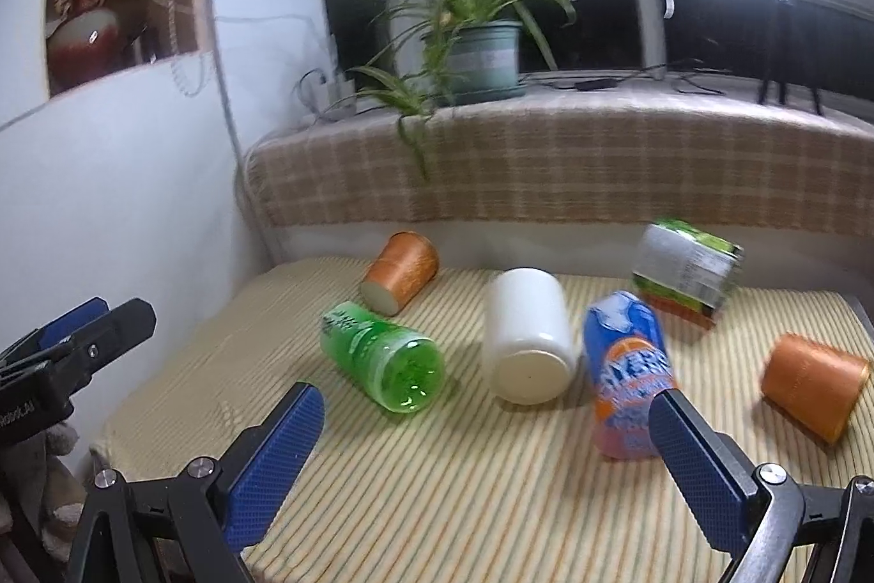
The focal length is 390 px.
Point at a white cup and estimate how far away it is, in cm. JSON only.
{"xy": [531, 353], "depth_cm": 26.5}
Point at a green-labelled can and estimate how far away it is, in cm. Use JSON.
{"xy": [396, 364], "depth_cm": 27.9}
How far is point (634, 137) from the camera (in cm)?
37.5
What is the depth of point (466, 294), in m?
0.46
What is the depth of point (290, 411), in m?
0.09
